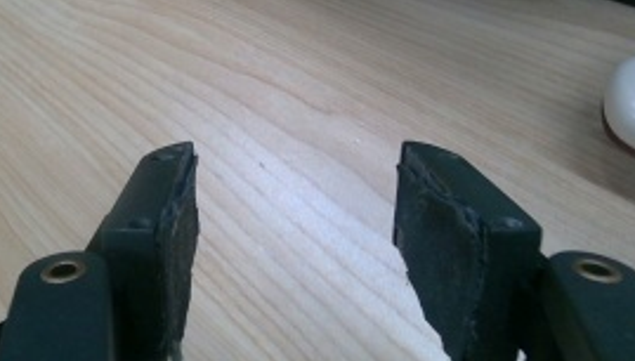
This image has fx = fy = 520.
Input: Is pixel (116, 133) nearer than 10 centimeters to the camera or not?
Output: no
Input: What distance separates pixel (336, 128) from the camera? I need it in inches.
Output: about 7.9 inches
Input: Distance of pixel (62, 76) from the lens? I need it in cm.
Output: about 24.1 centimeters
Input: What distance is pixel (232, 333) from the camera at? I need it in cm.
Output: about 16.9 centimeters
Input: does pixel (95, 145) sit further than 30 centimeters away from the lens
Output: no
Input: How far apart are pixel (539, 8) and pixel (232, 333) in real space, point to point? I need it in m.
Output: about 0.174 meters
